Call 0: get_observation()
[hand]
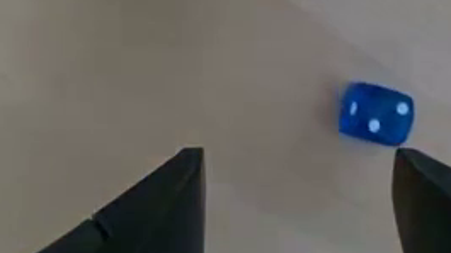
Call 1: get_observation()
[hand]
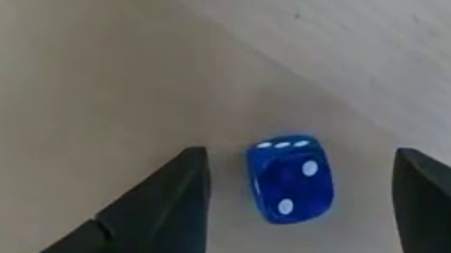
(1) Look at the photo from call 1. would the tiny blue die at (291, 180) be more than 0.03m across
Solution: No
